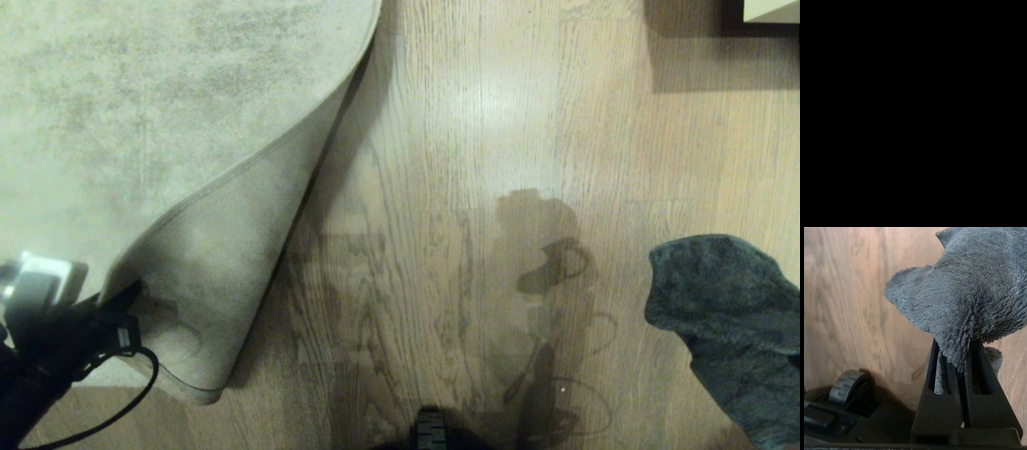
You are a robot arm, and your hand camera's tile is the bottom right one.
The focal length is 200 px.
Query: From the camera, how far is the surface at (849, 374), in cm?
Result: around 58.5 centimetres
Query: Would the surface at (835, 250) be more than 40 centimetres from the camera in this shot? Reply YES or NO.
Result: YES
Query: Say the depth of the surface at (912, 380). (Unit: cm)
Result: around 59.3 centimetres
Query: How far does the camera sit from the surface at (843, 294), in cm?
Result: around 54.3 centimetres
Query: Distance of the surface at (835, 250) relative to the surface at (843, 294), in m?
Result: around 0.106 metres
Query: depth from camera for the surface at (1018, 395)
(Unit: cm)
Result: around 49.6 centimetres
